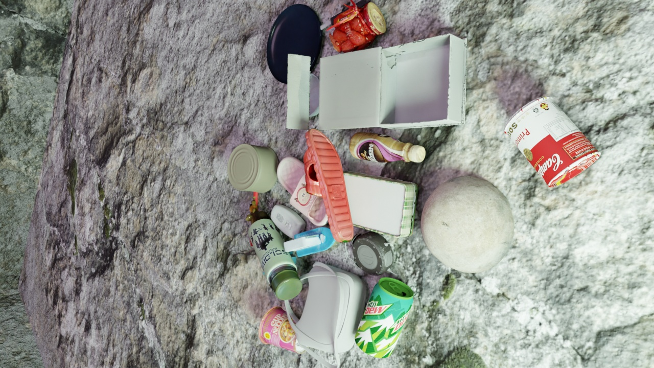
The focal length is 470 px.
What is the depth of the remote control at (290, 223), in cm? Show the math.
Edges: (273, 206), (301, 232)
True span parallel to the image plane ≈ 9.7 cm
Span in the image = sqrt((301 - 273)^2 + (232 - 206)^2) = 38 px
Depth = focal length * true span / span in the image = 470 * 9.7 / 38 = 120.0 cm
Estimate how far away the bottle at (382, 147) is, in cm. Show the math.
Edges: (349, 143), (425, 155)
True span parallel to the image plane ≈ 15.9 cm
Span in the image = sqrt((425 - 349)^2 + (155 - 143)^2) = 77 px
Depth = focal length * true span / span in the image = 470 * 15.9 / 77 = 97.1 cm
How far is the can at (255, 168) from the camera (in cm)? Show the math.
Edges: (227, 165), (277, 165)
True span parallel to the image plane ≈ 13.3 cm
Span in the image = 277 - 227 = 50 px
Depth = focal length * true span / span in the image = 470 * 13.3 / 50 = 125.0 cm
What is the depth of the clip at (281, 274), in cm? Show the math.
Edges: (270, 251), (293, 297)
True span parallel to the image plane ≈ 13.5 cm
Span in the image = sqrt((293 - 270)^2 + (297 - 251)^2) = 51 px
Depth = focal length * true span / span in the image = 470 * 13.5 / 51 = 124.4 cm
